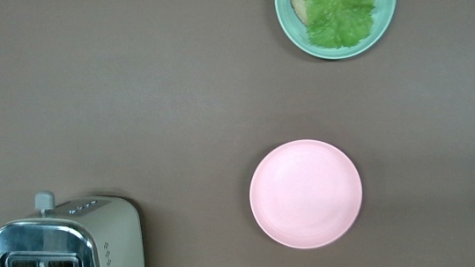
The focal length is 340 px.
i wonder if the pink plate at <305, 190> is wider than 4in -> Yep.
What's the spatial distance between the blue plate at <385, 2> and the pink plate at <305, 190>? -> 13.8in.
